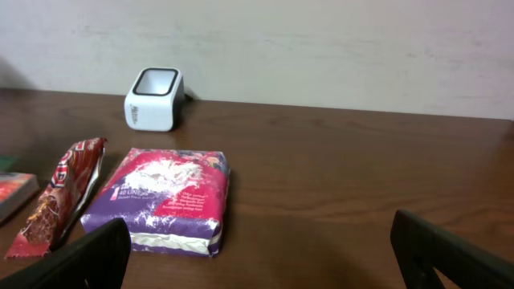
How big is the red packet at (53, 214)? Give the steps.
Real span ≈ 14.2 cm
Edges: (29, 256), (97, 138)
Span in pixels = √((97 - 29)² + (256 - 138)²) = 136 px
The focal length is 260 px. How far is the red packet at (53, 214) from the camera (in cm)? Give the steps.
Depth = focal length × real span / span in pixels = 260 × 14.2 / 136 = 27.1 cm
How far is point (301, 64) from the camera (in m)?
0.542
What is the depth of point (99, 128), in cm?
47.5
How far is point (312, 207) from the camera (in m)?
0.330
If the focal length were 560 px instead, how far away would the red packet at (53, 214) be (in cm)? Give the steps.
Depth = focal length × real span / span in pixels = 560 × 14.2 / 136 = 58.5 cm
